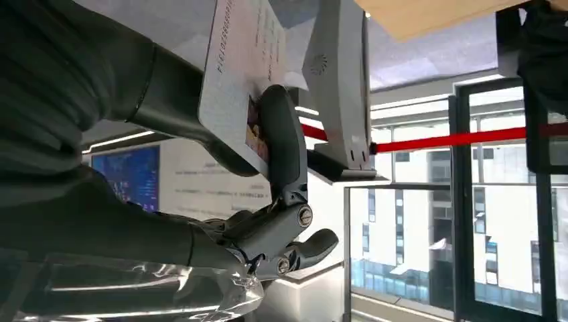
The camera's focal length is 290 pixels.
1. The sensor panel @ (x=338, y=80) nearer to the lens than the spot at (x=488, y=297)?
yes
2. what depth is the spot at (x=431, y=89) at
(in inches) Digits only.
125
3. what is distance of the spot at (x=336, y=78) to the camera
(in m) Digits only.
1.25
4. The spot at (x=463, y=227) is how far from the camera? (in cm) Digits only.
300
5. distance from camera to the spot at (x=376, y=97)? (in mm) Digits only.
3548
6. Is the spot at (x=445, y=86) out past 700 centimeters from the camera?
no
